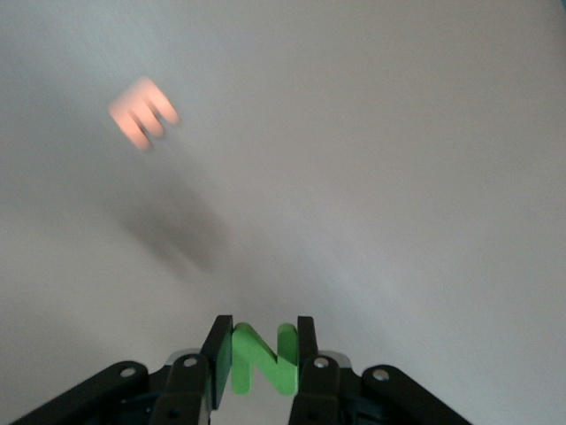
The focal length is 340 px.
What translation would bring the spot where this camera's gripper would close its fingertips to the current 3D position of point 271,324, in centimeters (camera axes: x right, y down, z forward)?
(0.0, 1.7, 8.7)

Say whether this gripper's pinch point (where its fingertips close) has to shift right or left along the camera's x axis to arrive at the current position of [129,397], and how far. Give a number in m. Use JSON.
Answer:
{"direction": "left", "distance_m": 0.037}

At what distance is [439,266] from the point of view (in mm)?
276

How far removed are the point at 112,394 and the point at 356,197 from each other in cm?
19.3

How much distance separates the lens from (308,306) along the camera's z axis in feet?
0.837

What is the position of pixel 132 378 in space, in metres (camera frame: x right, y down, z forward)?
(-0.048, 0.050, 0.106)

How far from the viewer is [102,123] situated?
0.203 metres

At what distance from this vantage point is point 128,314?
0.741 feet

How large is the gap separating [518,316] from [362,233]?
0.179 m

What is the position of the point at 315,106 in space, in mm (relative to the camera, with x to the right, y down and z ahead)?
(20, -74, 230)

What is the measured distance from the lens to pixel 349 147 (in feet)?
0.792

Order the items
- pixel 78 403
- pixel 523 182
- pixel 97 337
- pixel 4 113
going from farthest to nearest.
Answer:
pixel 523 182 > pixel 97 337 > pixel 4 113 > pixel 78 403

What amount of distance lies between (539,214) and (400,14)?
0.670 feet

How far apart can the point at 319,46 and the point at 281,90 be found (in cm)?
3.9

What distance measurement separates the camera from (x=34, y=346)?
21.5 cm

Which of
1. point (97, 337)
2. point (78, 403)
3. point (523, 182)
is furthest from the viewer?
point (523, 182)

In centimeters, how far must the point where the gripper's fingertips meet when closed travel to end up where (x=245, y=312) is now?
8.2

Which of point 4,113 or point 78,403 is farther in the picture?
point 4,113

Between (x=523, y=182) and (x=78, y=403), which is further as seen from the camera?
(x=523, y=182)

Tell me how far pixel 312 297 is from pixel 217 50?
0.179 metres

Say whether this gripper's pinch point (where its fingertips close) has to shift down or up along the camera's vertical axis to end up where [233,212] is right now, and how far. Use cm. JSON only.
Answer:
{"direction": "up", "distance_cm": 6.4}

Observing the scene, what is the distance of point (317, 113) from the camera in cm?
23.2

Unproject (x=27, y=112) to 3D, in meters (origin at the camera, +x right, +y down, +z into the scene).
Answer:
(-0.146, -0.059, 0.193)

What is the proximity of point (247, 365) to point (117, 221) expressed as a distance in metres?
0.126

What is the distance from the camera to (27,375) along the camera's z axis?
21.8cm

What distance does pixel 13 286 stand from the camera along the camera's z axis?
207 millimetres

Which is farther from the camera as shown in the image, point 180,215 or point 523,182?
point 523,182
